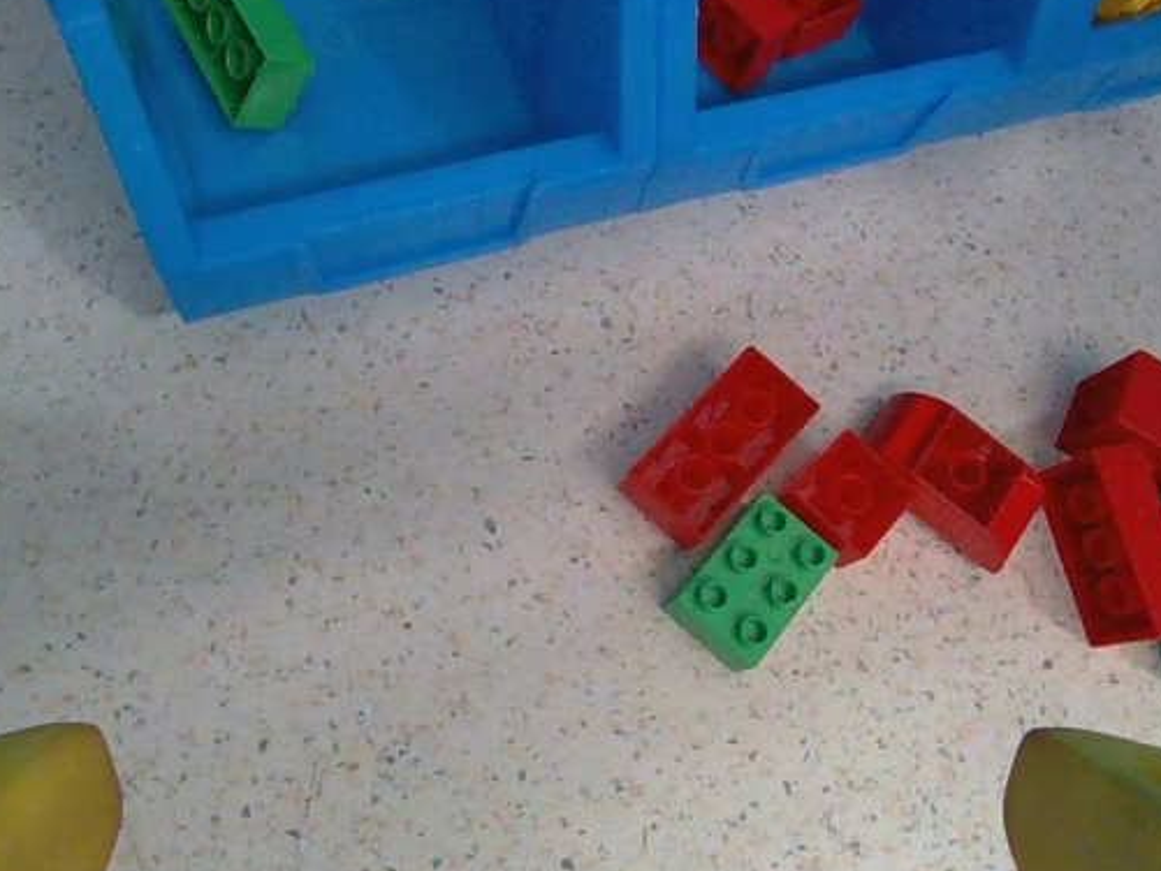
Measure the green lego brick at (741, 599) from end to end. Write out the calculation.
Actual span ≈ 5.0 cm
Edge pixels: (704, 643), (805, 525)
Span in the image = sqrt((805 - 704)^2 + (643 - 525)^2) = 155 px
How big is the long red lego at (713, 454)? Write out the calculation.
Actual span ≈ 6.6 cm
Edge pixels: (654, 519), (786, 376)
Span in the image = sqrt((786 - 654)^2 + (519 - 376)^2) = 195 px
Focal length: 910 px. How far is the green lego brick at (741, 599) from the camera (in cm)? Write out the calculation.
Depth = focal length * actual span / span in the image = 910 * 5.0 / 155 = 29.4 cm
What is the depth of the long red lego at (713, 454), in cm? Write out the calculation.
Depth = focal length * actual span / span in the image = 910 * 6.6 / 195 = 30.8 cm
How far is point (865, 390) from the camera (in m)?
0.330
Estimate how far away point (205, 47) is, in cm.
31.9
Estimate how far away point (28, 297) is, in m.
0.297
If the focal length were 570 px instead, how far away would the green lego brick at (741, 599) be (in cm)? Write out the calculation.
Depth = focal length * actual span / span in the image = 570 * 5.0 / 155 = 18.4 cm
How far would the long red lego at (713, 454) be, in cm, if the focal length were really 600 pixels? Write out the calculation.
Depth = focal length * actual span / span in the image = 600 * 6.6 / 195 = 20.3 cm
